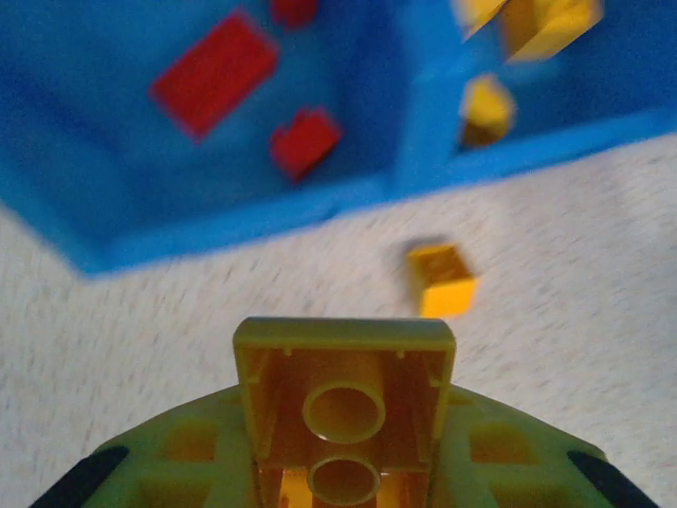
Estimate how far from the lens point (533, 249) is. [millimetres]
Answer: 264 millimeters
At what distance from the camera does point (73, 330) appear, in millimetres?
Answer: 222 millimeters
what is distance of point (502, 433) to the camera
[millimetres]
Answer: 66 millimeters
